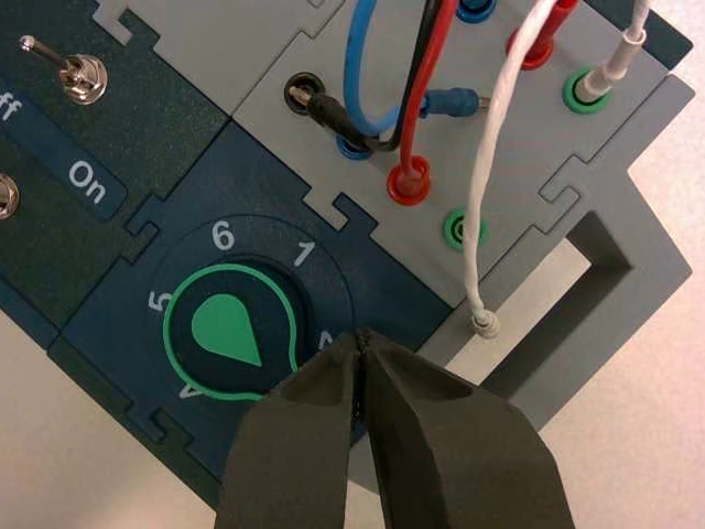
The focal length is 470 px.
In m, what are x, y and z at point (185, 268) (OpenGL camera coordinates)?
(-0.058, -0.001, -0.159)

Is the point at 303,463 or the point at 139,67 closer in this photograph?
the point at 303,463

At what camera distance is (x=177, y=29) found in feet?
0.510

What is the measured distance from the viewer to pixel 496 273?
15.3cm

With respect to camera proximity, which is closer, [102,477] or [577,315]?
[577,315]

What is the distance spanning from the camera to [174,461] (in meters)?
0.162

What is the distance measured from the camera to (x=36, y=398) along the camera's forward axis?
0.845 ft

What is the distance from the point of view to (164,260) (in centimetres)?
16.0

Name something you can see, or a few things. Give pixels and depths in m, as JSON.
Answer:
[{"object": "grey handle", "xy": [583, 299], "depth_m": 0.162}, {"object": "knob", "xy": [230, 332], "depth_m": 0.141}]

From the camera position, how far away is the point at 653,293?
0.493 ft

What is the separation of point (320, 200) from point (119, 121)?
7.6 centimetres

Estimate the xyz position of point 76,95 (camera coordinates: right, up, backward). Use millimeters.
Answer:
(-96, 59, -157)

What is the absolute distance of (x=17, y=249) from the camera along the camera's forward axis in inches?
6.41

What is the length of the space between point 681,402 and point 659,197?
0.332 feet

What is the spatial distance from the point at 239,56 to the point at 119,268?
0.084 metres

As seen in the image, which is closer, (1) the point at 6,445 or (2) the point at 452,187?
(2) the point at 452,187

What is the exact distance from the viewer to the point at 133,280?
0.160m

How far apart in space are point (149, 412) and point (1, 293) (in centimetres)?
7.1
